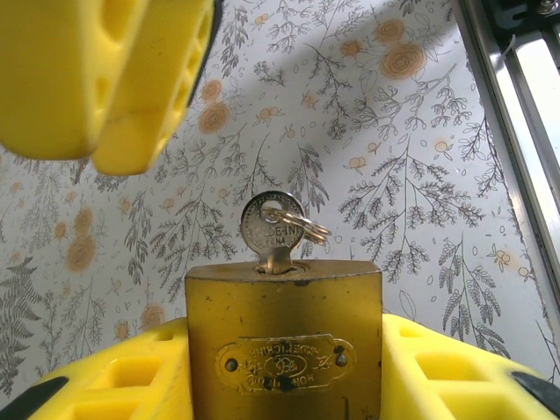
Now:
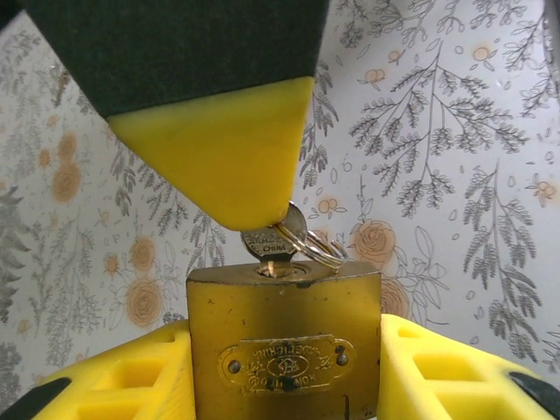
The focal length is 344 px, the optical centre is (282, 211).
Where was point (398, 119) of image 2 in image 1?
[379, 199]
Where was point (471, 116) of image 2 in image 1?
[438, 196]
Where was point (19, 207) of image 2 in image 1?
[33, 277]
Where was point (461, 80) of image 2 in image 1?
[428, 167]
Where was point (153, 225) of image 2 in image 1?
[163, 293]
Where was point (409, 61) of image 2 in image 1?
[384, 151]
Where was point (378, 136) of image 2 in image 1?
[363, 213]
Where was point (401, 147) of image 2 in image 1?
[382, 222]
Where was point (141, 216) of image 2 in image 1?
[152, 284]
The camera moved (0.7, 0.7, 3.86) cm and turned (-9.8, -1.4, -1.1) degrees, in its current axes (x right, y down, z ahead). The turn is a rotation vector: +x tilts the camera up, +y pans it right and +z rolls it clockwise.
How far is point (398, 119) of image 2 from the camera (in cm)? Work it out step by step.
In image 1: (379, 199)
Lens distortion: small
With the camera's turn undone = (379, 199) rotated by (9.8, 1.4, 1.1) degrees = (391, 141)
Disparity in y = 141 - 119 = 22 px
Pixels from centre = 141 - 211 = -70 px
Depth = (focal length · move down - pixels from centre · move ahead) / disparity = (344 · 0.7 - (-70) · 3.86) / 22 = (240.8 - (-270.2)) / 22 = 511 / 22 = 23.2 cm
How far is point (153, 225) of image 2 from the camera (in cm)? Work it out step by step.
In image 1: (163, 293)
Lens distortion: small
With the camera's turn undone = (163, 293) rotated by (9.8, 1.4, 1.1) degrees = (174, 230)
Disparity in x = 174 - 153 = 21 px
Pixels from centre = 174 - 282 = -108 px
Depth = (focal length · move right - pixels from centre · move ahead) / disparity = (344 · 0.7 - (-108) · 3.86) / 21 = (240.8 - (-416.88)) / 21 = 657.68 / 21 = 31.3 cm
